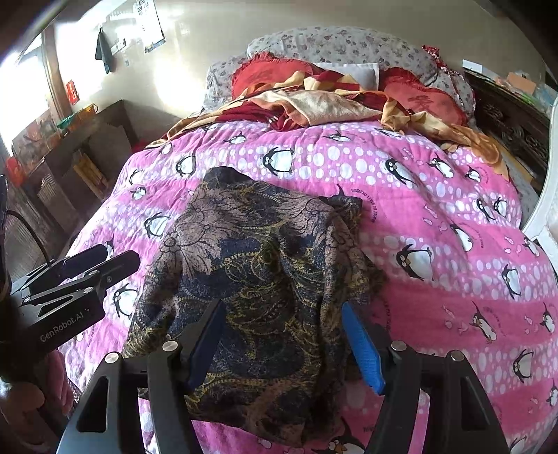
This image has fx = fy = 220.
What distance is there between pixel (115, 163) and pixel (274, 429)?
A) 207.9 cm
B) 145.5 cm
C) 71.2 cm
D) 101.8 cm
A
Work out how far pixel (345, 167) is from the camera's viewpoint.
A) 32.0 cm
B) 56.7 cm
A
What's the distance between pixel (351, 85) and pixel (158, 187)?
A) 55.5 cm
B) 36.8 cm
C) 24.4 cm
D) 16.2 cm
A
how far pixel (345, 167) from pixel (421, 405)
A) 68.2 cm
B) 16.6 cm
C) 33.6 cm
C
